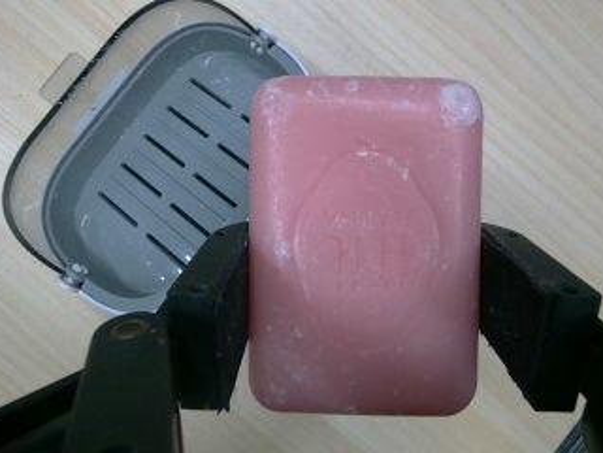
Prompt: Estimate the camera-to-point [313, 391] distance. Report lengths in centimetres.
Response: 8.8 centimeters

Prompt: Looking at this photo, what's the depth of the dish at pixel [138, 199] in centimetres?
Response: 18.4 centimeters

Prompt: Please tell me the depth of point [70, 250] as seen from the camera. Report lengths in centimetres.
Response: 17.6 centimeters

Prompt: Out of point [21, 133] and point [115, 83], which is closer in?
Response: Point [115, 83]

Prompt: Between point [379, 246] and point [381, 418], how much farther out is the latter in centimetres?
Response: 13.3 centimeters

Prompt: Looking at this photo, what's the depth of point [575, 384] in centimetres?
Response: 7.0 centimeters

